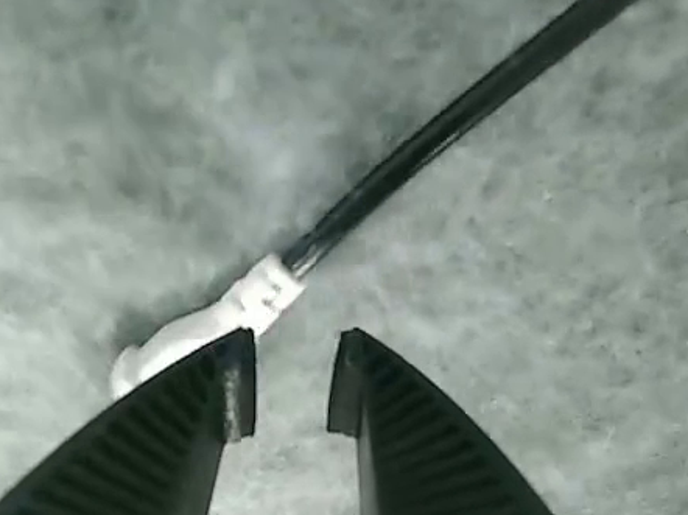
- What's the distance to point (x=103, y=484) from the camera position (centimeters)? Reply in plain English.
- The depth of point (x=103, y=484) is 8.8 cm.
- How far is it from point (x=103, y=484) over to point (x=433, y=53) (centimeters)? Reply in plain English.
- The distance separating point (x=103, y=484) and point (x=433, y=53) is roughly 7.9 cm.
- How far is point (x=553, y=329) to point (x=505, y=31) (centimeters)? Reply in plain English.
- The distance separating point (x=553, y=329) and point (x=505, y=31) is roughly 6.7 cm.
